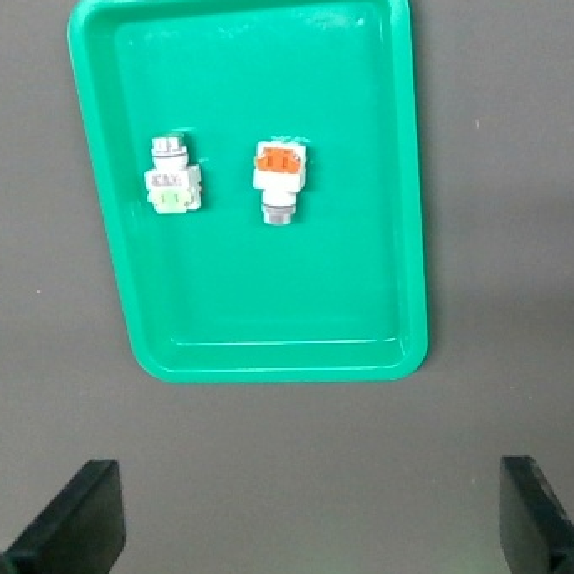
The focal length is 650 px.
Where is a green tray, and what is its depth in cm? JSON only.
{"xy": [233, 64], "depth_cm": 51.8}
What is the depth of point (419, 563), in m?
0.652
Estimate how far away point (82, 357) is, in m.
0.626
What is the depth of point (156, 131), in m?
0.544
